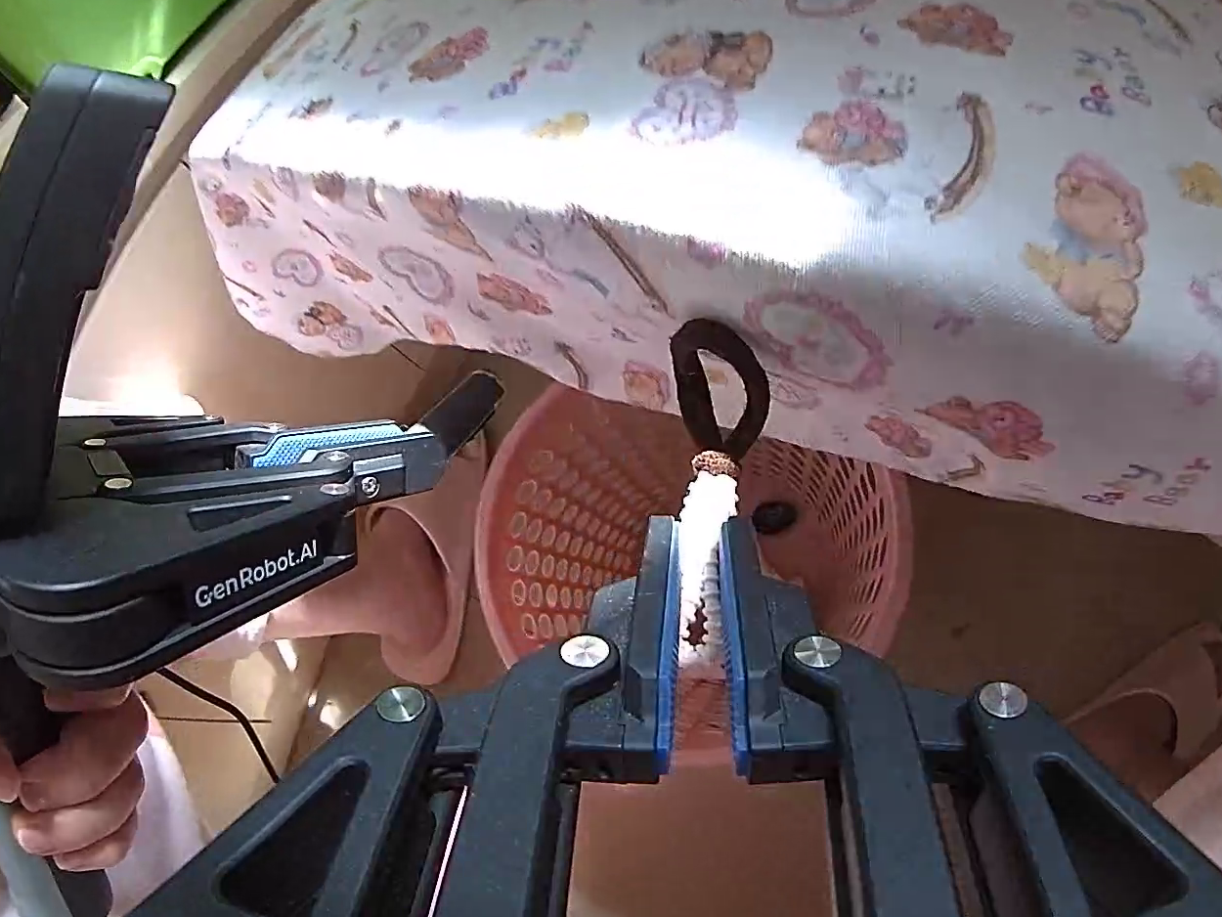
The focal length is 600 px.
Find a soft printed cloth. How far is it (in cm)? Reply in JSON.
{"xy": [994, 69], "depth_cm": 12.9}
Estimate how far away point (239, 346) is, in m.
0.358
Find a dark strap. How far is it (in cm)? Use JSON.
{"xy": [701, 334], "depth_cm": 14.4}
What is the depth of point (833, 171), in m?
0.123
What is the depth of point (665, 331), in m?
0.163
